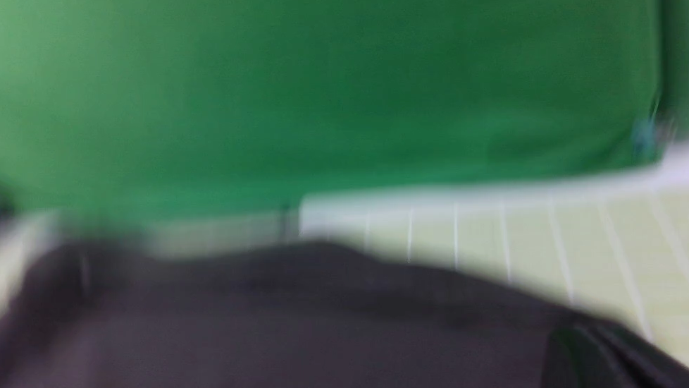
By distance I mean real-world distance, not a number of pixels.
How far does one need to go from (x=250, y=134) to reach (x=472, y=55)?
0.856ft

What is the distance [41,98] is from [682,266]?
2.300ft

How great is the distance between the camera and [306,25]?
2.136 feet

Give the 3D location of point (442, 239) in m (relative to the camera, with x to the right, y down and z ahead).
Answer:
(0.106, 0.049, 0.688)

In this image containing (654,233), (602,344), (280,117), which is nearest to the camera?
(602,344)

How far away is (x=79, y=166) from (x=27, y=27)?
0.562 feet

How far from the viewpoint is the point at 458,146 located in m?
0.69

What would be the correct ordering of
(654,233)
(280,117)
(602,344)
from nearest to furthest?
(602,344) < (654,233) < (280,117)

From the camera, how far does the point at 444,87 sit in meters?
0.66

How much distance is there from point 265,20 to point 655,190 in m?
0.44

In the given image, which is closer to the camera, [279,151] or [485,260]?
[485,260]

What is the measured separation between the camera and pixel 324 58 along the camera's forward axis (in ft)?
2.18

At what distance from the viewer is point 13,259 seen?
867 millimetres

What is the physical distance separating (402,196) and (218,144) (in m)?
0.22

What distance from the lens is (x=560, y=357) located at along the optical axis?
0.328ft

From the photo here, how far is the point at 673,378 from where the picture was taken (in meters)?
0.09

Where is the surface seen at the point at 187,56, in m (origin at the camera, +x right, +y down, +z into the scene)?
(-0.168, -0.148, 0.693)

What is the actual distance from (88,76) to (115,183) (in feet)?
0.45

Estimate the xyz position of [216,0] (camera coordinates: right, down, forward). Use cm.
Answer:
(-13.0, -19.6, 65.7)

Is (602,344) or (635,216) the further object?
(635,216)

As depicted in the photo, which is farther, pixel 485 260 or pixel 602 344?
pixel 485 260

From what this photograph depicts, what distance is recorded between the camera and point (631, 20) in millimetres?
594

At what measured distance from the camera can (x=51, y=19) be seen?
0.71 m
